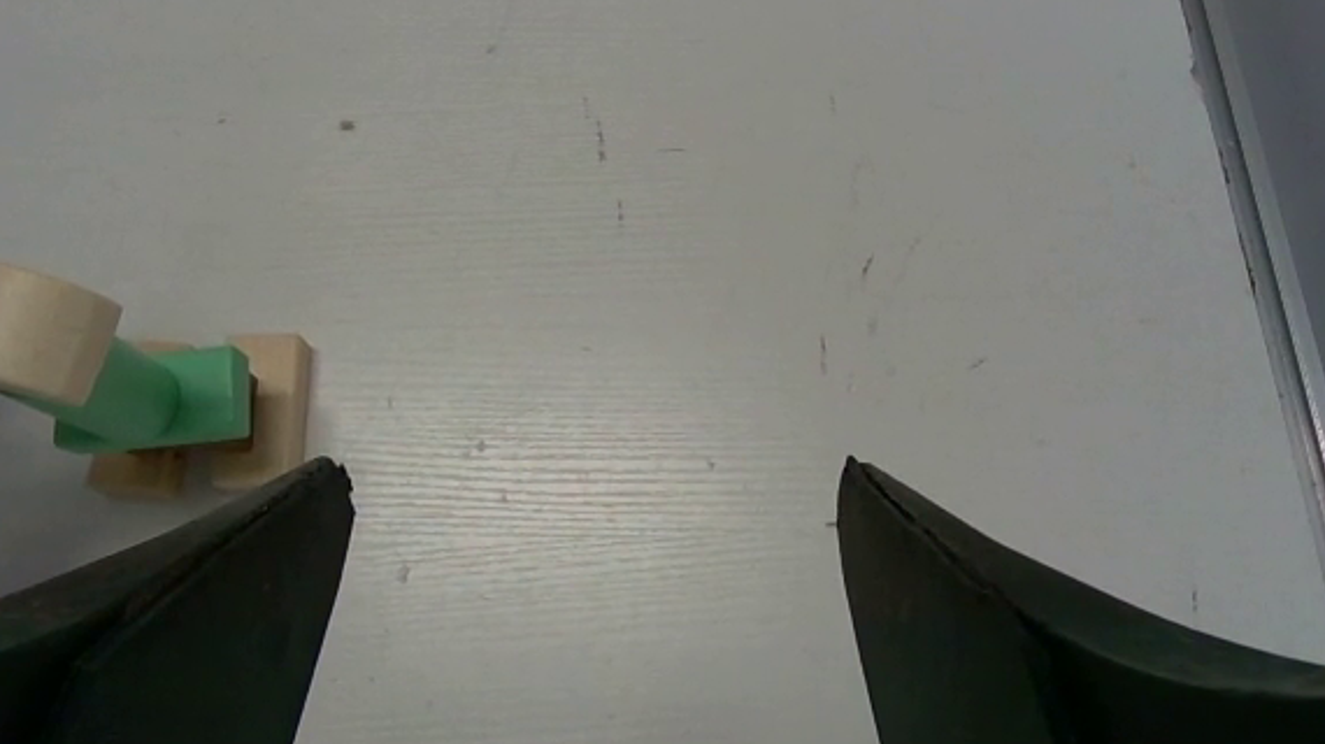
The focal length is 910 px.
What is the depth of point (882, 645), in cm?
12.4
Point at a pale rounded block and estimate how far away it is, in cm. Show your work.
Position in the image: (17, 328)
Edge pixels: (4, 390), (35, 273)
Size in pixels = √((35 - 4)² + (390 - 273)²) = 121 px
Actual size ≈ 3.1 cm
Distance from the camera = focal length · actual size / size in pixels = 910 · 3.1 / 121 = 23.3 cm
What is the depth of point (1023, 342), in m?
0.375
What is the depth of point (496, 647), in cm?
33.8
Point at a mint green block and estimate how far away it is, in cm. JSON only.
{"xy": [208, 398], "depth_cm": 30.3}
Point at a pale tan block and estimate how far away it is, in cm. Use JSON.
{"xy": [282, 359], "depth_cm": 35.4}
